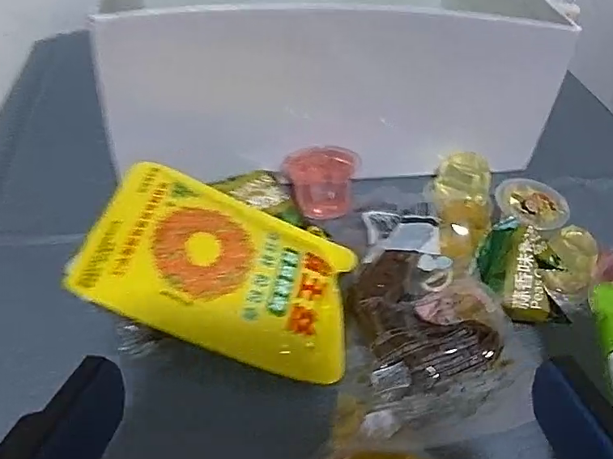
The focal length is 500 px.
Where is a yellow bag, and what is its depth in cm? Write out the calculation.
Location: (220, 279)
Endpoints: (95, 221), (345, 328)
Apparent size = √((345 − 95)² + (328 − 221)²) = 272 px
Real size ≈ 12.8 cm
Depth = focal length × real size ÷ apparent size = 500 × 12.8 ÷ 272 = 23.5 cm
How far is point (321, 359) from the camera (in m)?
0.22
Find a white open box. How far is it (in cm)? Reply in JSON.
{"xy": [334, 85], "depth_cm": 26.7}
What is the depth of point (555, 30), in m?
0.27
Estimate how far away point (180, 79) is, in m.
0.24
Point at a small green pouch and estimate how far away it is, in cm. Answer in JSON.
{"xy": [520, 279], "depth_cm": 24.3}
